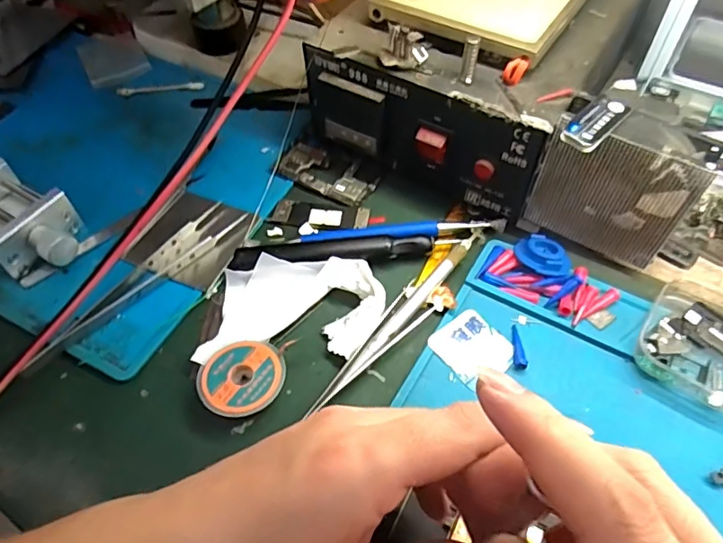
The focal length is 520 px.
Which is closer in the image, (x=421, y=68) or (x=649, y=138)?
(x=649, y=138)

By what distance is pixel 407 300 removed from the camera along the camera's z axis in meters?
0.308

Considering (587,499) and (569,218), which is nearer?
(587,499)

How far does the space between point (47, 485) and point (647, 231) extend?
1.148ft

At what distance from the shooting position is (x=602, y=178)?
0.948 feet

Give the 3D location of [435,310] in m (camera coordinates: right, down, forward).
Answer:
(0.044, 0.023, 0.308)

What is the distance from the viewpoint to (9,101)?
427mm

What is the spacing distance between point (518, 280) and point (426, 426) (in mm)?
172

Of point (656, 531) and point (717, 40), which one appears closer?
point (656, 531)

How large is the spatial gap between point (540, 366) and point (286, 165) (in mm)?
218

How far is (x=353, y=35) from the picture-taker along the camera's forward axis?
330 millimetres

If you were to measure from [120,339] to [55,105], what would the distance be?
23.1 centimetres

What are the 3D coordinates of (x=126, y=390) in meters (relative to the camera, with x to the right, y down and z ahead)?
(-0.129, 0.065, 0.286)

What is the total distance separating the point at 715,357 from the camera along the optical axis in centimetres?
28.0

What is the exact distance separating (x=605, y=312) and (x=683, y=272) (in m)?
0.069

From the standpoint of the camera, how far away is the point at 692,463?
256mm

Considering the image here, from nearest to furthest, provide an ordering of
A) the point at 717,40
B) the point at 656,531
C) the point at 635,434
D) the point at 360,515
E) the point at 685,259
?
1. the point at 656,531
2. the point at 360,515
3. the point at 635,434
4. the point at 685,259
5. the point at 717,40

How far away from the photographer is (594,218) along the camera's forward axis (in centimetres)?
31.2

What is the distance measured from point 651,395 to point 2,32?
63.8 cm

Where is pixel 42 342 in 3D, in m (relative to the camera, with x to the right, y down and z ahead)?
(-0.167, 0.037, 0.275)

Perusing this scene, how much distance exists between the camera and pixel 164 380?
289 millimetres

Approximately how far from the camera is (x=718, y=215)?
0.329 meters

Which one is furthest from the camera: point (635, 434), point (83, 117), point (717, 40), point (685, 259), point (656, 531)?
point (717, 40)
